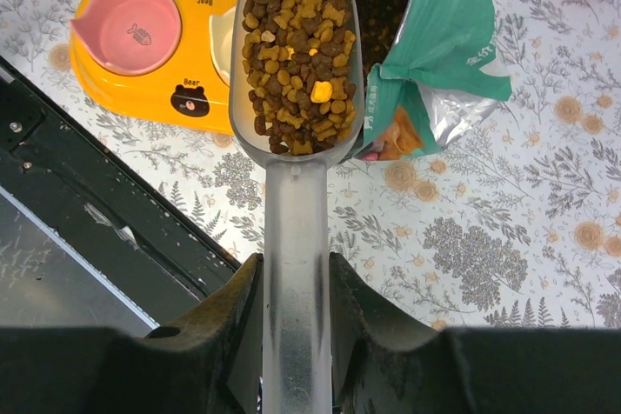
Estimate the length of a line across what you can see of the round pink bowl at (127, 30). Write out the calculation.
Real size ~ 12.7 cm
Edge pixels: (78, 37), (180, 37)
Size in the image = 180 - 78 = 102 px
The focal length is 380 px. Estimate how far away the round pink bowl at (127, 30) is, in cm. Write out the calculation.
Depth = focal length * real size / size in the image = 380 * 12.7 / 102 = 47.3 cm
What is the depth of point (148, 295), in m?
0.51
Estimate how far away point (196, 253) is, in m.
0.51
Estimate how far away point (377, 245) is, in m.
0.52
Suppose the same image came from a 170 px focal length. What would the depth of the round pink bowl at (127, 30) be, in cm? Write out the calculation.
Depth = focal length * real size / size in the image = 170 * 12.7 / 102 = 21.2 cm
